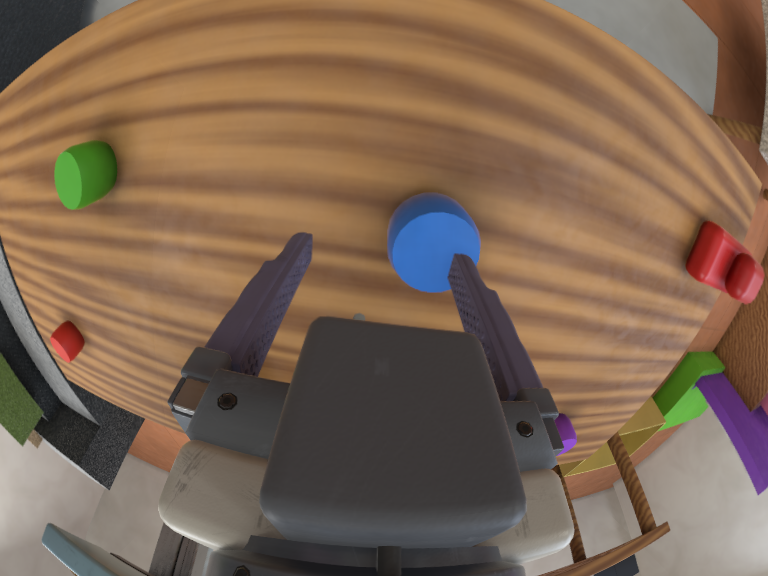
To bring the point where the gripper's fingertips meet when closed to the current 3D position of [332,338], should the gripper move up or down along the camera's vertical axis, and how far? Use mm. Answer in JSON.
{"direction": "down", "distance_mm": 26}

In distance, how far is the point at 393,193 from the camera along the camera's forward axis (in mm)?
228

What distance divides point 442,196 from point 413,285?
0.07 metres

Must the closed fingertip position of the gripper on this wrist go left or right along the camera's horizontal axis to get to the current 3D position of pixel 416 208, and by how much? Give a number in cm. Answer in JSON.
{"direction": "right", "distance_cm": 2.3}

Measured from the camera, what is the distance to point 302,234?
0.511 ft

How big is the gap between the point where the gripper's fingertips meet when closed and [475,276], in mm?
54

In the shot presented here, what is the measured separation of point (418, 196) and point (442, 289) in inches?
2.80

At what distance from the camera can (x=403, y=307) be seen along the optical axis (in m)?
0.29

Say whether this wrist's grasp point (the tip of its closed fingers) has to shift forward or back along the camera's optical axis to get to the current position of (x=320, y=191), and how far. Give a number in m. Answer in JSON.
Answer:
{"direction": "forward", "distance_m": 0.060}

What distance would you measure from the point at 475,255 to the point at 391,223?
0.07 metres

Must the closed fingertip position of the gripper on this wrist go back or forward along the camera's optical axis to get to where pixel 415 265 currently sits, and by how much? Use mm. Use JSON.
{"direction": "forward", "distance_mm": 36}

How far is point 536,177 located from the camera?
0.705ft

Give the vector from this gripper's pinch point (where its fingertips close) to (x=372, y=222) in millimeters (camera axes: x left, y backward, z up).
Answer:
(9, -74, 36)

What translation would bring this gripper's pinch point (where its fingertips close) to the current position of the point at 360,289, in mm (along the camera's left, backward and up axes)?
(21, -109, -20)

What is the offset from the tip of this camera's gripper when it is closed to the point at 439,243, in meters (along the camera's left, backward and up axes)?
(-0.038, -0.027, 0.011)

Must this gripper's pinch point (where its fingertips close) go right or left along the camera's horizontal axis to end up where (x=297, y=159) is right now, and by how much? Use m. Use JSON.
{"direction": "left", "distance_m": 0.068}

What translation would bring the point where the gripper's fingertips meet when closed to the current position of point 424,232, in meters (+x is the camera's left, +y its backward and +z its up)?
(-0.028, -0.023, 0.018)

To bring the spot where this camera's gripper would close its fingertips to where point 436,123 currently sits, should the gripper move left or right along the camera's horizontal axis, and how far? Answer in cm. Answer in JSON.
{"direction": "right", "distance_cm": 4.1}

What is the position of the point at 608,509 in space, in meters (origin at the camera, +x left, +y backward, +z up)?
(-2.657, -2.055, -2.622)

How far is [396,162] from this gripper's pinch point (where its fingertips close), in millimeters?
93
